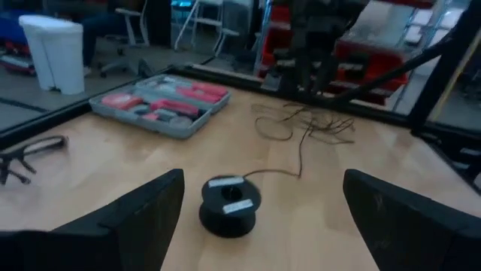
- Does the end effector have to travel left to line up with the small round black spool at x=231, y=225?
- yep
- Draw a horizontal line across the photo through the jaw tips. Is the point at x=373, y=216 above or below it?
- below
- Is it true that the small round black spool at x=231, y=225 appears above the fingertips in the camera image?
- nope
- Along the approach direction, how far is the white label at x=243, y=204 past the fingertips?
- about 12.6 cm
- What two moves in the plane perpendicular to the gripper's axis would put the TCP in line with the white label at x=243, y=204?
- 0.9 cm to the left; 10.2 cm down
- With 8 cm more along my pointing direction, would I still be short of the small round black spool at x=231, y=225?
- yep
